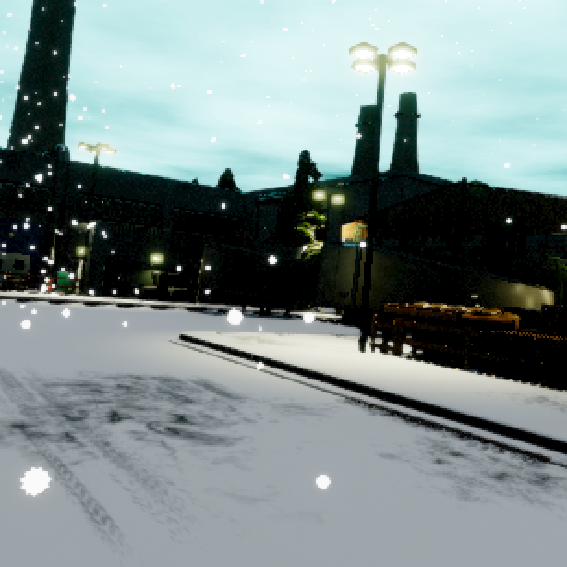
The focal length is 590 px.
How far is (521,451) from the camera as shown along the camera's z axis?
9.16m

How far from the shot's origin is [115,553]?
478 centimetres

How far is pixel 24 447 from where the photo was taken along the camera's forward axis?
7148mm

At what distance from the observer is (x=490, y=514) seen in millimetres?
6470

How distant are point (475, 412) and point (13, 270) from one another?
4037 centimetres

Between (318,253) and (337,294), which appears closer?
(337,294)

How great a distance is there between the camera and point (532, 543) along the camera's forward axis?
5786mm

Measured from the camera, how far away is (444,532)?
587 centimetres

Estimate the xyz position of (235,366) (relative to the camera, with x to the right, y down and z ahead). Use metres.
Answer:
(-1.25, 2.05, 15.35)

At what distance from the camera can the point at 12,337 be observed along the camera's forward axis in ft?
56.1

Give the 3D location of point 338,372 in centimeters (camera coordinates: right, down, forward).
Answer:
(127, 201, 1415)

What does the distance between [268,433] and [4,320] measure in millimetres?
16034

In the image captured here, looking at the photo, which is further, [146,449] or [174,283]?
[174,283]

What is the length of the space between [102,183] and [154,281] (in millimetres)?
11296

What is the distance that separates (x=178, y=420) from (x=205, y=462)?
6.75 feet

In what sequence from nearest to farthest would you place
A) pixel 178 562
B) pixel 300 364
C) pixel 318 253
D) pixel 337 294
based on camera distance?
1. pixel 178 562
2. pixel 300 364
3. pixel 337 294
4. pixel 318 253

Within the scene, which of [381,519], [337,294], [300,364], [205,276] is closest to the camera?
[381,519]

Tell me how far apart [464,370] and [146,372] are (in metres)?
8.68

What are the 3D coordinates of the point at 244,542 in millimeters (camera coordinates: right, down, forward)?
(-336, 2140, 5221)

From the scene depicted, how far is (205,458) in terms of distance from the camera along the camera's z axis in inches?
292

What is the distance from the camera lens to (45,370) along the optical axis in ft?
40.4

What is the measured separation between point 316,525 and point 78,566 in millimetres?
2171
